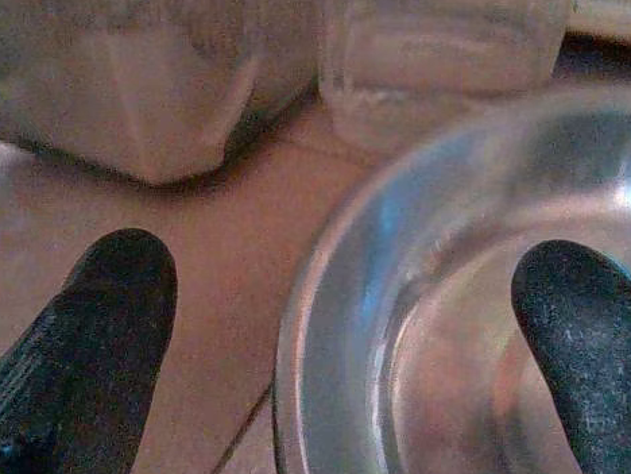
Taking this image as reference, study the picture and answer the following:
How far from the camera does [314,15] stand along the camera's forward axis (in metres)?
0.179

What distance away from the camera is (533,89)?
19.5 cm

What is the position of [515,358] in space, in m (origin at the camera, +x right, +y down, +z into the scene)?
(0.048, 0.029, 0.130)

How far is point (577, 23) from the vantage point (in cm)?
20.9

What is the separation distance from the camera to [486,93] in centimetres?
18.7

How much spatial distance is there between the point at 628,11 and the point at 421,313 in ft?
0.481

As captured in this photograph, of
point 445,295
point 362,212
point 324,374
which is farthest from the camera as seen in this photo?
point 445,295

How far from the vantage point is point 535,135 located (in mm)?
147

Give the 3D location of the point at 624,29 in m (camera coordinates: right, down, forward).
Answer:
(0.116, -0.078, 0.202)

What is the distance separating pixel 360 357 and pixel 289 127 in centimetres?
12.0

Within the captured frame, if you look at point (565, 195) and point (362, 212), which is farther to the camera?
point (565, 195)

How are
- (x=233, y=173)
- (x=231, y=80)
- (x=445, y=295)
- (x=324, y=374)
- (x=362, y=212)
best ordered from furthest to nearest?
(x=233, y=173) > (x=231, y=80) > (x=445, y=295) > (x=362, y=212) > (x=324, y=374)

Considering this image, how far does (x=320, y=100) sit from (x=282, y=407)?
15.2 cm

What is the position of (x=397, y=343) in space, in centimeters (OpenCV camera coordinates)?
(1.9, 2.5, 13.0)

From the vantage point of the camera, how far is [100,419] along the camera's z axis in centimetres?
6.8

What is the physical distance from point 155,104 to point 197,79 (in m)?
0.014

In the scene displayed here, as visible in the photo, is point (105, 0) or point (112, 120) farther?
point (112, 120)

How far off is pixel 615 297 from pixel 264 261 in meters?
0.105

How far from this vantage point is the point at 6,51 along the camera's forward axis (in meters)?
0.154

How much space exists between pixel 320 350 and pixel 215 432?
42 mm

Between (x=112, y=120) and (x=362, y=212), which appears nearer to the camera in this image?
(x=362, y=212)

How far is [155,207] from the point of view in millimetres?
185

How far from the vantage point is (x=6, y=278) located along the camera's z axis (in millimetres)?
164
